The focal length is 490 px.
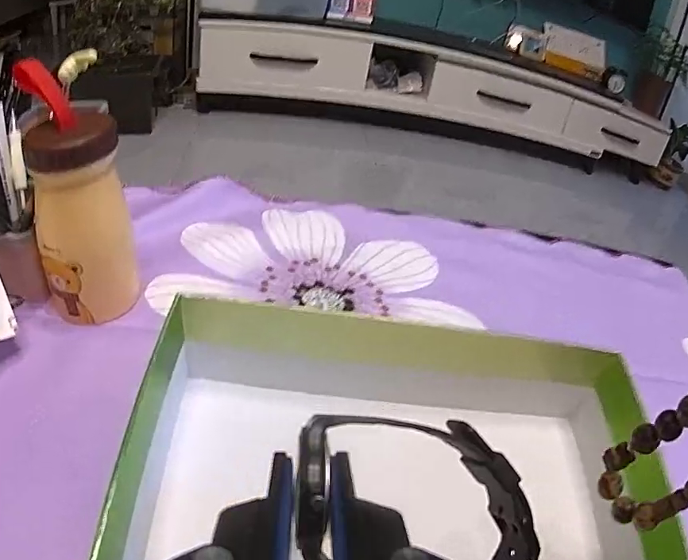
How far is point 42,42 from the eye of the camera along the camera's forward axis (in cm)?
253.8

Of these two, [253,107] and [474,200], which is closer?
[474,200]

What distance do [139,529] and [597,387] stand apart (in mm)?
291

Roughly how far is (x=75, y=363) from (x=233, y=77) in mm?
1556

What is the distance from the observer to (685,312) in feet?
1.563

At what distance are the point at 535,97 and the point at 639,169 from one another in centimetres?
79.7

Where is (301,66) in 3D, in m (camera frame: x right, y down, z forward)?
(-0.138, -0.762, 1.616)

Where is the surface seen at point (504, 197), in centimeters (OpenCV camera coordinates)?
(54.9, -29.1, 160.4)

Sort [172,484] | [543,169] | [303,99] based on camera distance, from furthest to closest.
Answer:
[543,169] > [303,99] > [172,484]

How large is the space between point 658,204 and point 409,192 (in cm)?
142.7

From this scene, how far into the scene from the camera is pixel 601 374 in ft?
0.948

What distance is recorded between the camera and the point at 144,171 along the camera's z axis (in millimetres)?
1351

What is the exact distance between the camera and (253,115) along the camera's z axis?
5.740ft

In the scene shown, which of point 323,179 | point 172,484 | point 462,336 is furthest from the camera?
point 323,179

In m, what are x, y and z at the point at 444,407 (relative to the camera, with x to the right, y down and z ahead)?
(0.067, 0.082, 0.308)

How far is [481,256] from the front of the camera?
1.528 ft

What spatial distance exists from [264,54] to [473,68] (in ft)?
2.481

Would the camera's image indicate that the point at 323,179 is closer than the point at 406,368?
No

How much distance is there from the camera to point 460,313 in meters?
0.395

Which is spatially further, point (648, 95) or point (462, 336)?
point (648, 95)

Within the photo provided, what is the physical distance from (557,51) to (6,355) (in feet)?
7.348

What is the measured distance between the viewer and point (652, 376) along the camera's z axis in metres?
0.380

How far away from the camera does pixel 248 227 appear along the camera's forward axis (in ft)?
1.418
